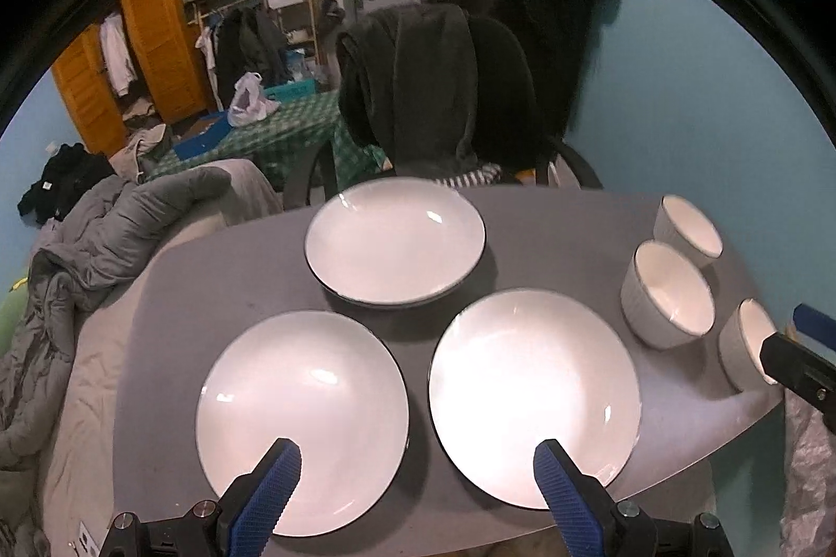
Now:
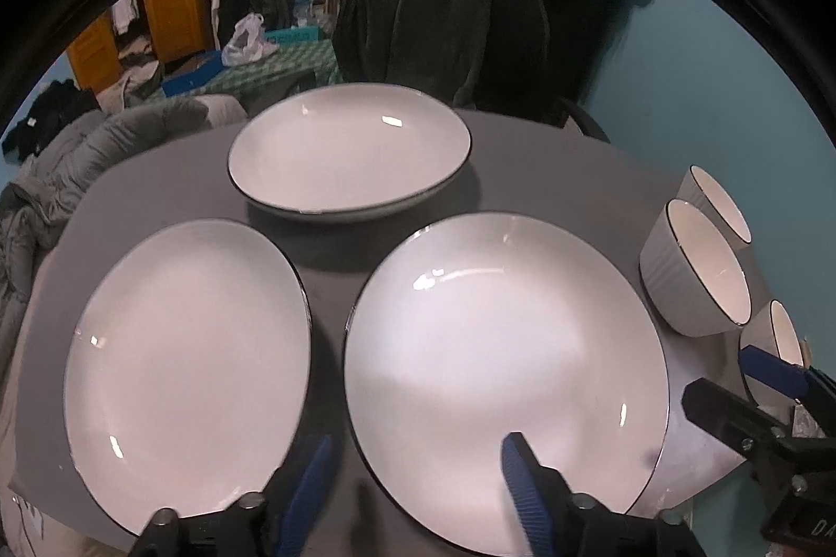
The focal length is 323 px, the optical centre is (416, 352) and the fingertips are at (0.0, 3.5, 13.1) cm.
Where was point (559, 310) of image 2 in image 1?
[558, 351]
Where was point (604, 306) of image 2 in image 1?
[587, 344]
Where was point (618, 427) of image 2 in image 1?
[604, 423]
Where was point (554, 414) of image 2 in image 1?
[561, 421]
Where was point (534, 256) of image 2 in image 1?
[538, 317]
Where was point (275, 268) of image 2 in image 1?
[371, 346]
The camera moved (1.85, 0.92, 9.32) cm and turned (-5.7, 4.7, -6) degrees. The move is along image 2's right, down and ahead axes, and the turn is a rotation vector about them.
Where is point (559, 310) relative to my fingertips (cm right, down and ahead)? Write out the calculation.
Same point in image 1: (558, 351)
Lens distortion: too large to triangulate
Estimated depth ≈ 16.9 cm
Right of the camera ≈ 8.1 cm
Down from the camera ≈ -2.4 cm
From the fingertips = (right, down, depth) - fingertips = (8.1, -2.4, 16.9) - (0.0, 3.5, 13.1) = (8.1, -5.9, 3.8) cm
Between the fingers? no
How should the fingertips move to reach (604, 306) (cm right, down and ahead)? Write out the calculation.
Same point in image 1: (587, 344)
Lens distortion: large, but it has little effect on this depth
Without the rotation = (587, 344) rotated by (5.7, -4.7, 6) degrees = (557, 329)
Shift in x = 557 - 604 = -47 px
Pixels from centre = 557 - 416 = 141 px
Depth = (focal length × move right - pixels from centre × move ahead) / shift = (323 × 1.85 - 141 × 9.32) / (-47) = (597.55 - 1314.12) / (-47) = -716.57 / (-47) = 15.2 cm
Right of the camera ≈ 10.1 cm
Down from the camera ≈ -2.5 cm
From the fingertips = (right, down, depth) - fingertips = (10.1, -2.5, 15.2) - (0.0, 3.5, 13.1) = (10.1, -6.0, 2.1) cm
Between the fingers? no
